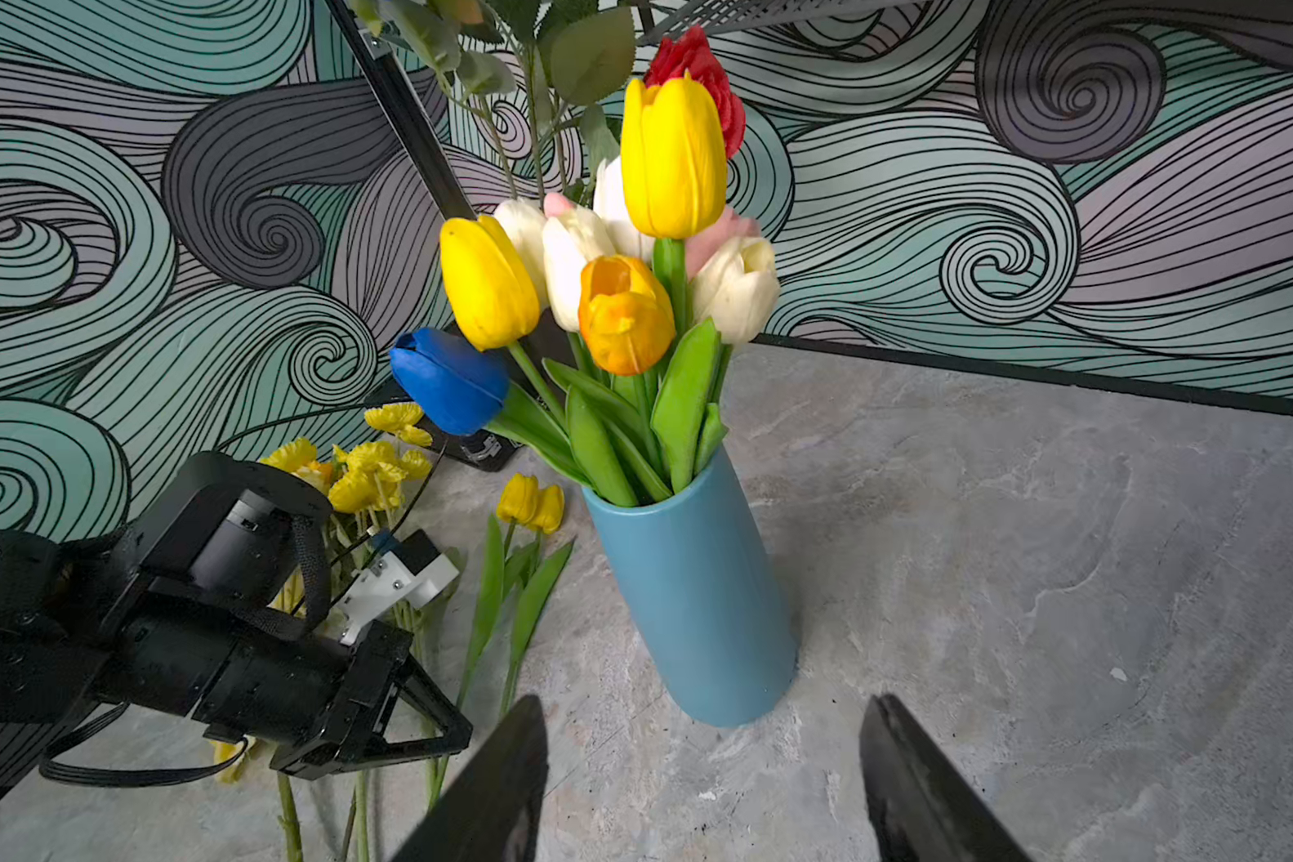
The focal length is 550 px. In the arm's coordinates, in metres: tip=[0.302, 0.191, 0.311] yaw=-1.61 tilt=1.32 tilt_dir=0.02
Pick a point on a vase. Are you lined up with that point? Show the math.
Vase: pixel (698, 598)
Where the gripper would land if lowered vertically: below the image
Offset right in the image ≈ -0.037 m
Offset up in the image ≈ 0.122 m
Image right, in the arm's axes = (cos(yaw), sin(yaw)) = (cos(-1.61), sin(-1.61)) = (-0.039, -0.999)
Image up, in the arm's axes = (-sin(yaw), cos(yaw)) = (0.999, -0.039)
Move = offset right * image right + offset up * image up = -0.037 * (-0.039, -0.999) + 0.122 * (0.999, -0.039) = (0.123, 0.032) m
Goal = tip + move = (0.302, 0.191) + (0.123, 0.032) = (0.425, 0.223) m
Distance to move = sqrt(0.123^2 + 0.032^2) = 0.127 m
Lined up (within 0.02 m)? 0.127 >= 0.02, so no
